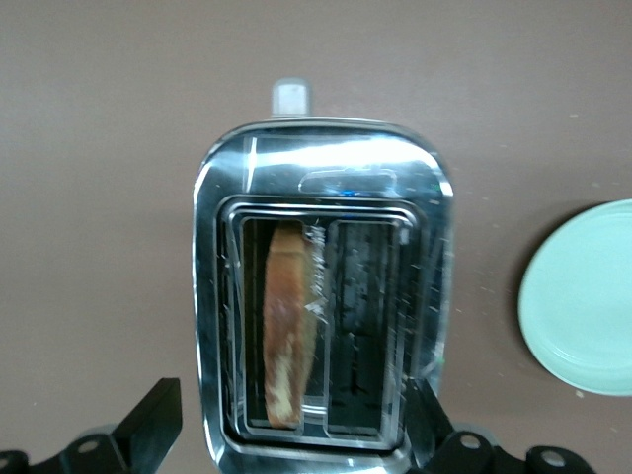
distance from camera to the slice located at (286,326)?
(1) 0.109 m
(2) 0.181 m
2

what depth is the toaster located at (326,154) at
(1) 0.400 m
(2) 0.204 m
2

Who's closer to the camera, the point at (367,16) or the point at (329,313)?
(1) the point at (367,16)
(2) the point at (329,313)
2

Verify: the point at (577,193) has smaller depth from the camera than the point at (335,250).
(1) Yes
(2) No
2

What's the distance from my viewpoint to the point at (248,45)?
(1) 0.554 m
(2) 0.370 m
2

